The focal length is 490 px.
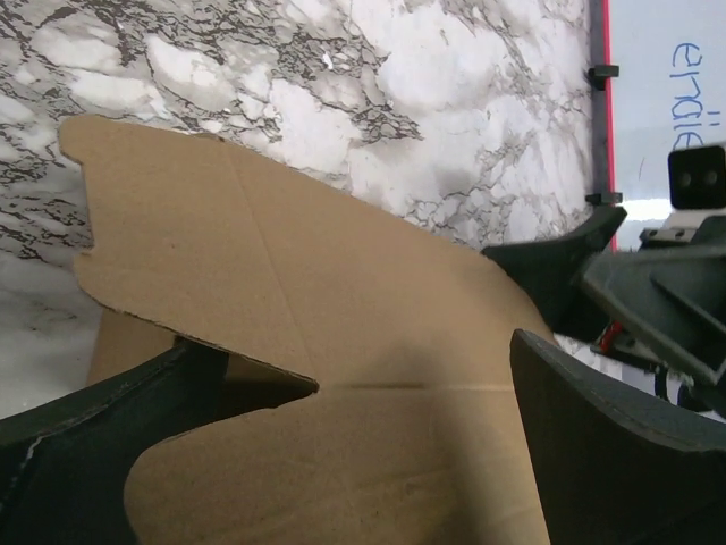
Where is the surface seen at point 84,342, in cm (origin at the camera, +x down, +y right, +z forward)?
(2.5, -9.9, 17.9)

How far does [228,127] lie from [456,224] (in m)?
0.197

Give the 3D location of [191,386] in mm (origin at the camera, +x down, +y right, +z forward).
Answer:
(29, -43, 125)

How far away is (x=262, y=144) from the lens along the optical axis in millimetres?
235

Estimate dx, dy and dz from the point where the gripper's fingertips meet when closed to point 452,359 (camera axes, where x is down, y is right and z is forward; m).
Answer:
(0.010, 0.030, 0.023)

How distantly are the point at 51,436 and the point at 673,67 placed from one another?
717mm

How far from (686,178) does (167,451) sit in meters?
0.339

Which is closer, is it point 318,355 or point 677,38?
point 318,355

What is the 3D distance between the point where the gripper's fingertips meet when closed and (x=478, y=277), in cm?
12.3

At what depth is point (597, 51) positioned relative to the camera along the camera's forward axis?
0.597 meters

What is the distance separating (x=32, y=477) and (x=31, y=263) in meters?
0.120

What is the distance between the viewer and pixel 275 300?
5.26 inches

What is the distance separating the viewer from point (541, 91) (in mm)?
487

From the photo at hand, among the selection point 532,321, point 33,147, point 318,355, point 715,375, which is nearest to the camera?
point 318,355

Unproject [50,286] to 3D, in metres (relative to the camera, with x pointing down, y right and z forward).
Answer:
(0.005, -0.105, 0.171)

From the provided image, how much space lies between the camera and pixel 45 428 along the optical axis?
78 mm

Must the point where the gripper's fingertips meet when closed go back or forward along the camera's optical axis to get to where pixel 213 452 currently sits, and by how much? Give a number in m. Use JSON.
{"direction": "back", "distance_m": 0.046}

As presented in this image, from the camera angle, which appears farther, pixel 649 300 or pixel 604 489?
pixel 649 300

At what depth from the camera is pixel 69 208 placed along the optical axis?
17.5cm

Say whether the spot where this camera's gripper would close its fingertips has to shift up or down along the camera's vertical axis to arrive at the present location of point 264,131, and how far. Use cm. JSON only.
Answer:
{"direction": "up", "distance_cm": 8.7}

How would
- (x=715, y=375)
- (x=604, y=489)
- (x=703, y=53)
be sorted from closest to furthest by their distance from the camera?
(x=604, y=489)
(x=715, y=375)
(x=703, y=53)

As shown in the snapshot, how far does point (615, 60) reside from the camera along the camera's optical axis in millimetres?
584

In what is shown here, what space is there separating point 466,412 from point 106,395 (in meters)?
0.105

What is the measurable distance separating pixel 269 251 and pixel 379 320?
0.041 metres

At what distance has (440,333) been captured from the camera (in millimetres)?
178

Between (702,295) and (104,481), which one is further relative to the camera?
(702,295)

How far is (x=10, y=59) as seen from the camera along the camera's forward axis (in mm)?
162
